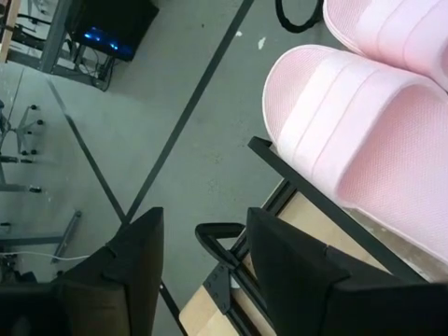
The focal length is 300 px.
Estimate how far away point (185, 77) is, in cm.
190.1
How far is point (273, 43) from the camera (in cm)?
146.5
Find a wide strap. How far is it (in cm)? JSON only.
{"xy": [328, 126], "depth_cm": 20.7}
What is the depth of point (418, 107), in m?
0.184
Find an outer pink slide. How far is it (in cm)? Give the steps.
Pixel: (373, 133)
Endpoints: (354, 207), (427, 78)
Apparent size = √((427 - 354)² + (207 - 78)²) = 148 px
True size ≈ 9.0 cm
Depth = focal length · true size / apparent size = 300 · 9.0 / 148 = 18.2 cm
